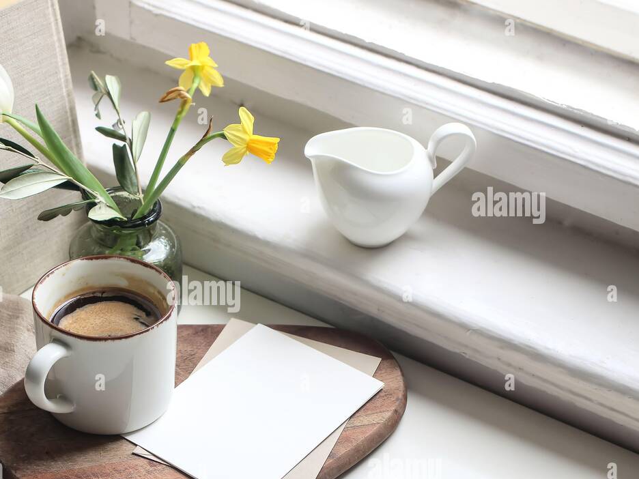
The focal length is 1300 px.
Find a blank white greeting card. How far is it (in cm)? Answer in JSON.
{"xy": [255, 413], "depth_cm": 79.8}
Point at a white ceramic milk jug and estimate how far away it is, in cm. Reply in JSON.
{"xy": [380, 177], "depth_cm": 81.8}
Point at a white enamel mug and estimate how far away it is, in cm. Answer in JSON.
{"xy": [103, 362], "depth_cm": 73.8}
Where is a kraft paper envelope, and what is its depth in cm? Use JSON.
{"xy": [319, 454], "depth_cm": 77.2}
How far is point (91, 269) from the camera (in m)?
0.795
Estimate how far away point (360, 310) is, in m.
0.870
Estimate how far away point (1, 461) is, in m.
0.764
